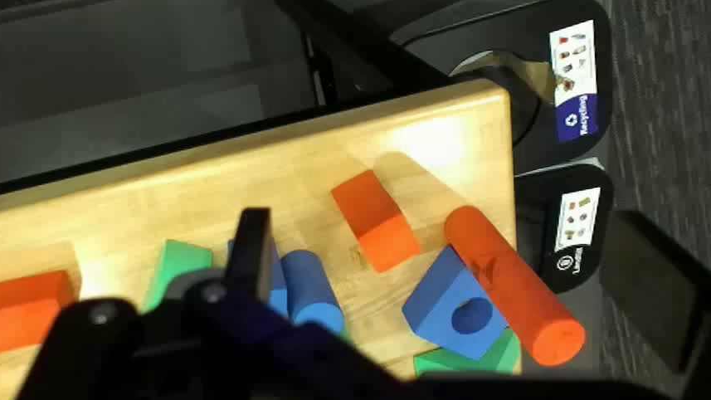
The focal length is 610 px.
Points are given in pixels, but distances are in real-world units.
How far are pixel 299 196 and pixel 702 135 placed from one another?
175.1 centimetres

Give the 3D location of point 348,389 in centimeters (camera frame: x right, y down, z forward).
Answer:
(-0.1, 2.6, 8.4)

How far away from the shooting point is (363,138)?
0.47 metres

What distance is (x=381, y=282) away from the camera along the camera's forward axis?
21.01 inches

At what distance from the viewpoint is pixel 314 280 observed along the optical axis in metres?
0.46

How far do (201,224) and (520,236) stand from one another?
0.82 m

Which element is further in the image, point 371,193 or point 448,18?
point 448,18

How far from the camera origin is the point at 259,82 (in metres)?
1.39

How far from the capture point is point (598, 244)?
1.21 m

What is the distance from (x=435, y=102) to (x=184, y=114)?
3.349 ft

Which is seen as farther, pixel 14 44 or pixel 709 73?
pixel 709 73

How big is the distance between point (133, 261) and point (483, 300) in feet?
0.97

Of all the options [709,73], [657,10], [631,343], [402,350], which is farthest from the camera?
[631,343]

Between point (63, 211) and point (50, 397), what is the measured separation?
38.8cm

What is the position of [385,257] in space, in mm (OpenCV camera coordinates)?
(20, 40, 429)

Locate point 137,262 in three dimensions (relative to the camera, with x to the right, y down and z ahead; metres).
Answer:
(-0.169, 0.048, 0.467)

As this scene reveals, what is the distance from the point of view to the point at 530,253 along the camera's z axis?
1199mm

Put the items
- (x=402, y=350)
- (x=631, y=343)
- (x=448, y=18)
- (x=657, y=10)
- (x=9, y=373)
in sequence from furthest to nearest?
1. (x=631, y=343)
2. (x=657, y=10)
3. (x=448, y=18)
4. (x=402, y=350)
5. (x=9, y=373)

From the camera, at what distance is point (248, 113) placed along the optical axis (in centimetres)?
141.6

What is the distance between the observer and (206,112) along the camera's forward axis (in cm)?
139.5

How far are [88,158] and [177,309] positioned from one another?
4.567ft

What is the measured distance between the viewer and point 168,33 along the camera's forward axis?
130.5cm

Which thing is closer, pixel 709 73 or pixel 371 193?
pixel 371 193
